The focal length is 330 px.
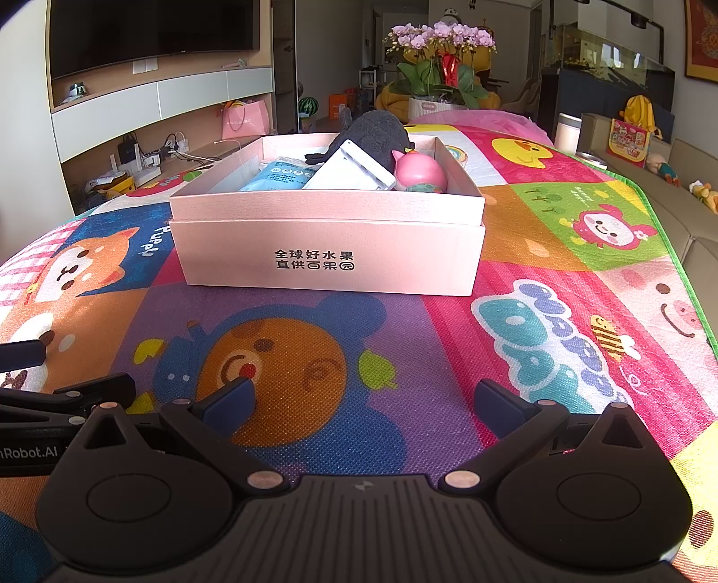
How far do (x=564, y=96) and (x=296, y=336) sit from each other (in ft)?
7.538

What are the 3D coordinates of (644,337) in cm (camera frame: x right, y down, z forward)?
(22.8, 2.8, 20.0)

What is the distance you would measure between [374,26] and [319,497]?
21.925 ft

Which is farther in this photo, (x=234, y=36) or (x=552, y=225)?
(x=234, y=36)

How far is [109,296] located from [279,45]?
2643mm

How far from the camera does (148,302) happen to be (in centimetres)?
20.6

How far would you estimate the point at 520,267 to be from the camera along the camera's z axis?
256 mm

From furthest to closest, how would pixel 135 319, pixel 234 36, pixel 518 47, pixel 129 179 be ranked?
pixel 518 47 > pixel 234 36 > pixel 129 179 > pixel 135 319

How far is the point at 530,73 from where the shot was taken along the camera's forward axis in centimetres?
361.5

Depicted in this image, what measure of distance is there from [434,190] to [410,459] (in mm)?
197

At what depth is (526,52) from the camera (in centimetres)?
358.0

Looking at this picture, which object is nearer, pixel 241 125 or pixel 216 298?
pixel 216 298

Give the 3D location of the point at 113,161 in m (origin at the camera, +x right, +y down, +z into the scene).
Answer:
(-1.227, -0.689, 1.191)

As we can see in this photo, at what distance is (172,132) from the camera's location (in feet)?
5.146

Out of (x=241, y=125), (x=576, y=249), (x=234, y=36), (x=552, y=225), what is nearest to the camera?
(x=576, y=249)

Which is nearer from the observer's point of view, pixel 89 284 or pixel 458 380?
pixel 458 380

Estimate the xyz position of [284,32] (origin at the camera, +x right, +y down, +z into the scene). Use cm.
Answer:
(-61.0, -208.5, 190.6)

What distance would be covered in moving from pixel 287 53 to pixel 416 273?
2758 millimetres

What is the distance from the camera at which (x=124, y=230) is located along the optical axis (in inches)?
12.12

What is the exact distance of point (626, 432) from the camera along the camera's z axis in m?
0.065

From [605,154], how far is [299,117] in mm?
2305

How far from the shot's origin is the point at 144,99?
102.1 cm

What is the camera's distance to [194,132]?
173.8 cm
